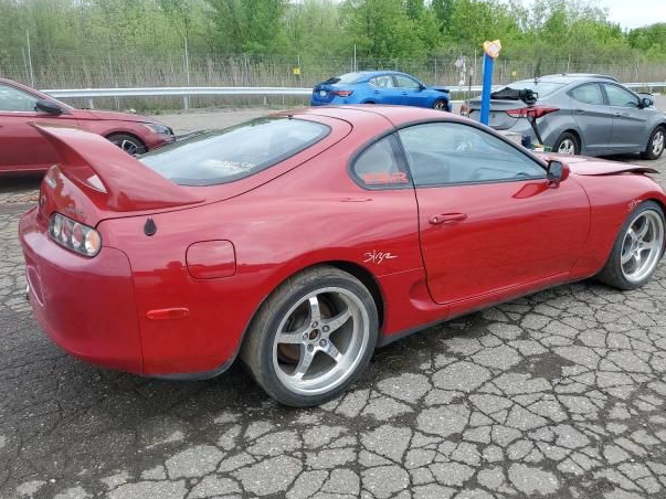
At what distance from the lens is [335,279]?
2.65 metres

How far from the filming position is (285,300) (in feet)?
8.31

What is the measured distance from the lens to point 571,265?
3.79 meters

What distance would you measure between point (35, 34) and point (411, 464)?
86.3 ft

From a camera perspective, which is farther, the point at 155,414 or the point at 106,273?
the point at 155,414

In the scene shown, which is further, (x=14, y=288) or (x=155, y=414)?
(x=14, y=288)

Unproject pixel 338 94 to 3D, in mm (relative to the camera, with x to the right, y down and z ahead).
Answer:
(143, -3987, 15007)

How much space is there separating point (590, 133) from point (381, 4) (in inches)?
1298

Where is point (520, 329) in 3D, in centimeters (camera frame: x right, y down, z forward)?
(118, 50, 365)

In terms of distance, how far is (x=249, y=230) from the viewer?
2.45 m

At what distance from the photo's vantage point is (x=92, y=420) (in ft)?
8.74

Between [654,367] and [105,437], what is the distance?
2831 millimetres

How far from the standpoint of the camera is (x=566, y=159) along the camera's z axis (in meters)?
4.35

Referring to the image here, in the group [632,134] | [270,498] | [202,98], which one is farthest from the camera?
[202,98]

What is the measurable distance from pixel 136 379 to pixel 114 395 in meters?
0.18

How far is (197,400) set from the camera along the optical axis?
285 cm

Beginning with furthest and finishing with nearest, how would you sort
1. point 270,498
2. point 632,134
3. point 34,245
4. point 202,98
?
point 202,98, point 632,134, point 34,245, point 270,498

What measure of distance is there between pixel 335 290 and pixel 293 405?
580mm

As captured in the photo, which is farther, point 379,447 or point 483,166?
point 483,166

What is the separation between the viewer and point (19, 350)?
130 inches

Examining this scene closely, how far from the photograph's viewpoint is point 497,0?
53.0 metres

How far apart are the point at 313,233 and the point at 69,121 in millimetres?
5472

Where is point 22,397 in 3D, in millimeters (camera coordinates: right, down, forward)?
(-1499, 718, 2838)
